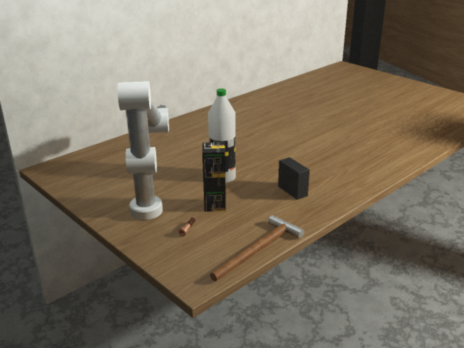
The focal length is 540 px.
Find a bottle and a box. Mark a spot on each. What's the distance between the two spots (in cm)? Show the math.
Bottle: pixel (224, 130), depth: about 172.6 cm
Box: pixel (293, 177), depth: about 170.0 cm
Gap in the image plane: about 26.6 cm
Depth gap = 172.6 - 170.0 = 2.6 cm
Total distance = sqrt(gap in the image plane^2 + depth gap^2) = sqrt(26.6^2 + 2.6^2) = 26.7 cm
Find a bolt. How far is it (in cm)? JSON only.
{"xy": [186, 227], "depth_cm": 155.7}
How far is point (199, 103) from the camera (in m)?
2.384
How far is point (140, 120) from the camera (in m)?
1.479
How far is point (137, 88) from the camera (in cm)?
143.4
